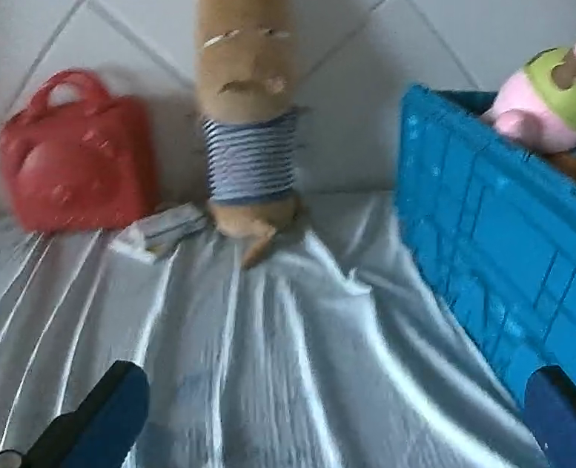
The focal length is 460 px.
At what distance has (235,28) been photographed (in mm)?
652

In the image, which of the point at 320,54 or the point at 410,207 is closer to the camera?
the point at 410,207

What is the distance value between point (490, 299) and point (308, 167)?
0.566 meters

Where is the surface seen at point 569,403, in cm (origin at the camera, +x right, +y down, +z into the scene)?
(6.1, 3.8, 8.2)

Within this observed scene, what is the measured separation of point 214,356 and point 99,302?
22.2 cm

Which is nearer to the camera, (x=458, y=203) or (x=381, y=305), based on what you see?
(x=458, y=203)

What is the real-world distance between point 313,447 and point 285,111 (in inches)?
20.60

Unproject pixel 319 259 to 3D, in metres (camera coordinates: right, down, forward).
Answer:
(0.053, 0.043, 0.761)

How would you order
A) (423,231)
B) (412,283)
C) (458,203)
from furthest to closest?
(412,283) → (423,231) → (458,203)

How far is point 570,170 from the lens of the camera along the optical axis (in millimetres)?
437

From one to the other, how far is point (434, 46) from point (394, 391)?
673mm

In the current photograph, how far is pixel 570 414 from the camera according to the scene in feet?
0.258

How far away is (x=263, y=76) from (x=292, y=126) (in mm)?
145

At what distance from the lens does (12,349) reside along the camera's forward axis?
0.569 metres

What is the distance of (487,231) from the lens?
0.450m

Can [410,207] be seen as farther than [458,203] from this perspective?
Yes

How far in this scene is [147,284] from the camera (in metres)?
0.708

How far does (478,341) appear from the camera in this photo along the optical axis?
49.9 centimetres

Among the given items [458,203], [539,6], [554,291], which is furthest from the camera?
[539,6]

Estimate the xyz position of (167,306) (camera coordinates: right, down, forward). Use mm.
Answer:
(-181, 108, 665)

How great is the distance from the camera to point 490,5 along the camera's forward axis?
0.791 metres

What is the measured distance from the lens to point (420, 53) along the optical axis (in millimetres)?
843

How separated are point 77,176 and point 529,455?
0.798 metres
